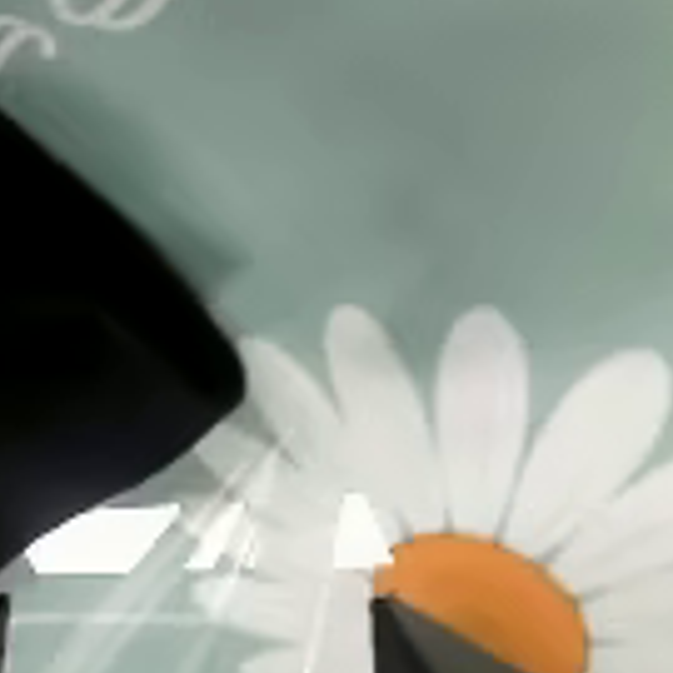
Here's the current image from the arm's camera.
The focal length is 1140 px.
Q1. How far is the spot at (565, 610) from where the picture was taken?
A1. I'd say 0.20 m.

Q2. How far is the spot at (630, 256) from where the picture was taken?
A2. I'd say 0.16 m.

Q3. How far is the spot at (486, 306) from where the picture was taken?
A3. I'd say 0.18 m.

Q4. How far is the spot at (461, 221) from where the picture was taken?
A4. I'd say 0.17 m.

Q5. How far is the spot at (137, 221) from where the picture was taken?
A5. I'd say 0.20 m.

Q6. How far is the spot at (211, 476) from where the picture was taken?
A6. I'd say 0.22 m.

